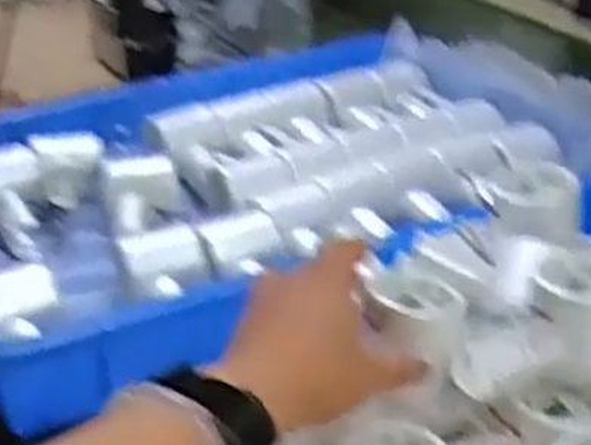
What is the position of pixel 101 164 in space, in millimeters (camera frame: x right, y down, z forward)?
(-160, -47, 851)

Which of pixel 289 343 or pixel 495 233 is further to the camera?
pixel 495 233

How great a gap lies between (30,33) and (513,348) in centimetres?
91.2

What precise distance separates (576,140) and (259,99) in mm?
310

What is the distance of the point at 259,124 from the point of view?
3.175 ft

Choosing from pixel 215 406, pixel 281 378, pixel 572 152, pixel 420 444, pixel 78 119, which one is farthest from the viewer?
pixel 78 119

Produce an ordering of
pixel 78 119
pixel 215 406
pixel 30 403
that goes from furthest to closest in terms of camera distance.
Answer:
pixel 78 119, pixel 30 403, pixel 215 406

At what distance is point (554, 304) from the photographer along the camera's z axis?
577 millimetres

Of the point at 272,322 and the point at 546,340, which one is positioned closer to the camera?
the point at 272,322

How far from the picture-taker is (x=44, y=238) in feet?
2.78

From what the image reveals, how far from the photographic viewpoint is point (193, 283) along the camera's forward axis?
72.7cm

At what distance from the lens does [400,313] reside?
22.59 inches

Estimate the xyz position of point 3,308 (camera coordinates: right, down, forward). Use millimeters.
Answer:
(-193, 57, 675)

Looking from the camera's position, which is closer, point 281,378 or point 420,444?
point 281,378

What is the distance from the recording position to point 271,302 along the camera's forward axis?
0.52 meters

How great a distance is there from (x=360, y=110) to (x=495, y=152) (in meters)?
0.15

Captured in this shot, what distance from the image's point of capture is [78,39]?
135.1 centimetres

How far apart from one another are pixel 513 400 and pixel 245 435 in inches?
8.09

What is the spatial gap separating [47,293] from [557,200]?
0.35 m

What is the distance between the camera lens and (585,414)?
1.906 feet

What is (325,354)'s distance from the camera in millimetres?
496

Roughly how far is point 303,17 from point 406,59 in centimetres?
16.4

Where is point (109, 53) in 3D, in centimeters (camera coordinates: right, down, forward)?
(-22.9, -20.7, 127.9)
